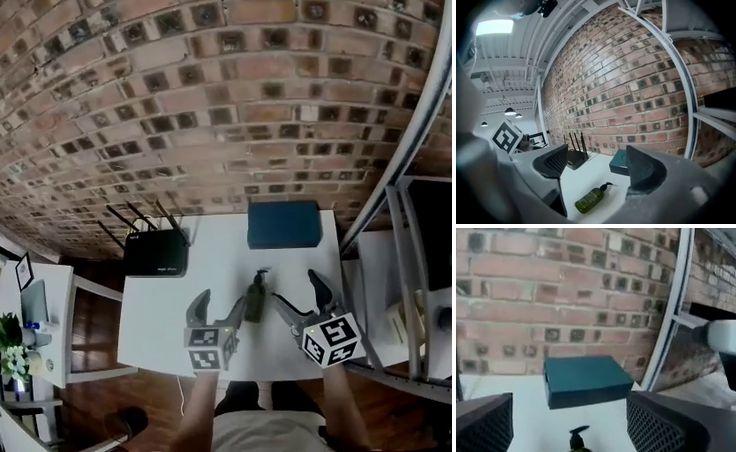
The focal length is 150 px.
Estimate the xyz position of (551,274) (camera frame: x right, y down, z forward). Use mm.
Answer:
(-115, -171, 363)

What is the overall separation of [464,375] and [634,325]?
23.25 inches

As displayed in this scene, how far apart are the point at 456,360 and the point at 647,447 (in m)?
0.348

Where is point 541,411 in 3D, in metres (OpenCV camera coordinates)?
(-0.130, 0.179, 0.347)

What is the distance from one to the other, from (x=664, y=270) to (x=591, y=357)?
415 mm

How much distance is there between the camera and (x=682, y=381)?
3.024 ft

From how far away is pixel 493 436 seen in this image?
0.200ft

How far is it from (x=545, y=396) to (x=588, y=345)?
21.0 cm

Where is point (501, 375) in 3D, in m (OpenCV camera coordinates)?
(-0.287, 0.119, 0.416)

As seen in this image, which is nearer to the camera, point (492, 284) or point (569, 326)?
point (492, 284)

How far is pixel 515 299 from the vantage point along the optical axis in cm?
34.9

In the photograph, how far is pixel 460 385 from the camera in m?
0.252

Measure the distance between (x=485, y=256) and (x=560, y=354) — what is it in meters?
0.351

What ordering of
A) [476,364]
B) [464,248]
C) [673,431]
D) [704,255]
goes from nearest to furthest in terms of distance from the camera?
[673,431], [464,248], [476,364], [704,255]

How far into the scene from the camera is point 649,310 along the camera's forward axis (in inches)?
21.92

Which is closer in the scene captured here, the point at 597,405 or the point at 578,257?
the point at 578,257

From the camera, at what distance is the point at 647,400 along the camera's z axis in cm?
8.0

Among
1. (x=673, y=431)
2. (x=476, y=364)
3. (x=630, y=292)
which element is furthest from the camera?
(x=630, y=292)

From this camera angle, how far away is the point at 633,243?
425 millimetres

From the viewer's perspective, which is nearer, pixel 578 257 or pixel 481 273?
pixel 481 273

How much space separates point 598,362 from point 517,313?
0.952ft

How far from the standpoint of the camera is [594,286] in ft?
1.407

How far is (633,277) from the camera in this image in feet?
1.547
